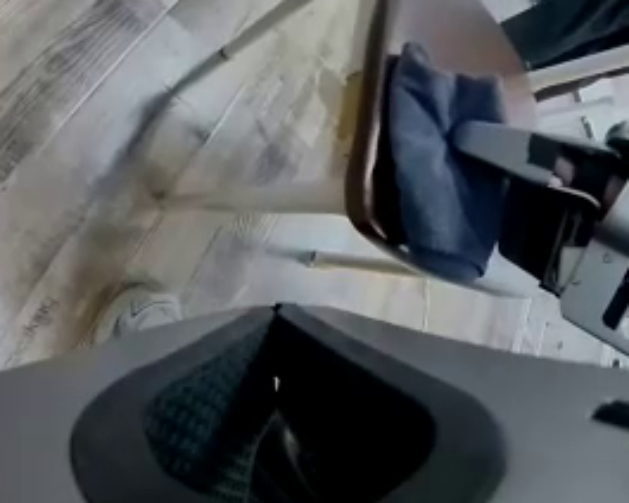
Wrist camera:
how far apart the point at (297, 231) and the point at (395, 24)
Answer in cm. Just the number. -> 50.8
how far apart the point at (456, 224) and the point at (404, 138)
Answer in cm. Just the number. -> 6.7
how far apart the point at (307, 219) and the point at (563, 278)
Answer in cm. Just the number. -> 55.6
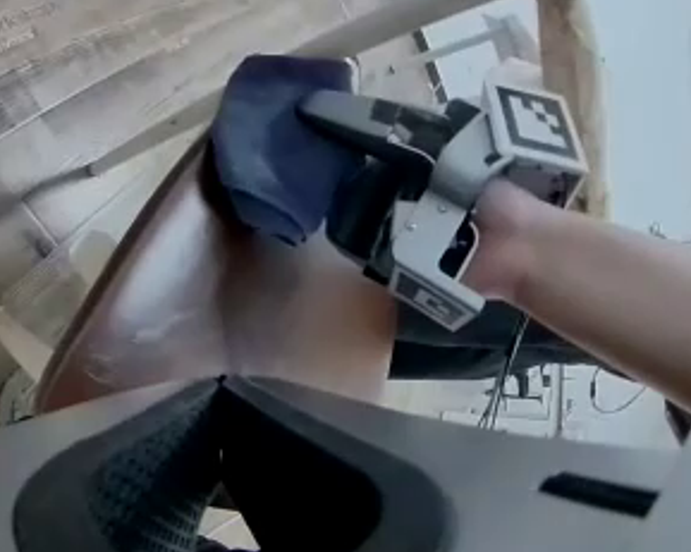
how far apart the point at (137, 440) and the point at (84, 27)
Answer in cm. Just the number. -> 74.5
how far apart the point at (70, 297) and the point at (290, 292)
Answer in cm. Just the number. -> 41.9
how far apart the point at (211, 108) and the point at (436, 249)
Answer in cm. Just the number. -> 26.9
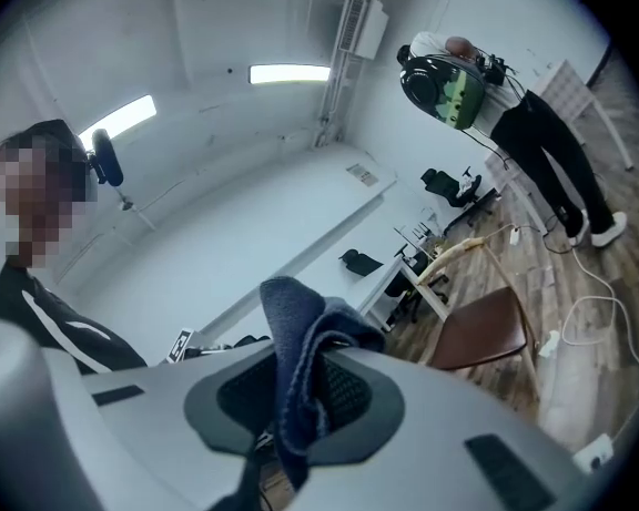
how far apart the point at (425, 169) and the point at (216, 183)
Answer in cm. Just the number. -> 351.8
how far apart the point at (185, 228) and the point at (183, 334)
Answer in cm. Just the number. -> 218.9
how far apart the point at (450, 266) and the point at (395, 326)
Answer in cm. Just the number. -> 103.0
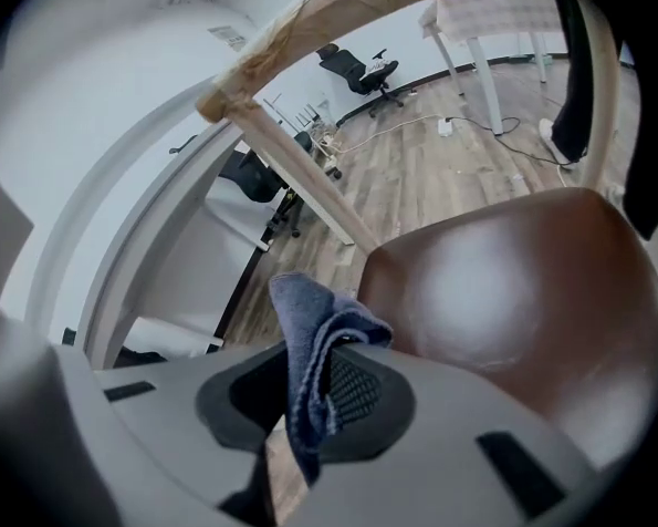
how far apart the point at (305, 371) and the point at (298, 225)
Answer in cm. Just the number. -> 129.5
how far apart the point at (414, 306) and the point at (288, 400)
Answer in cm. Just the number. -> 14.6
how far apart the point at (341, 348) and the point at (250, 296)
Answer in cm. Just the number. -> 131.7
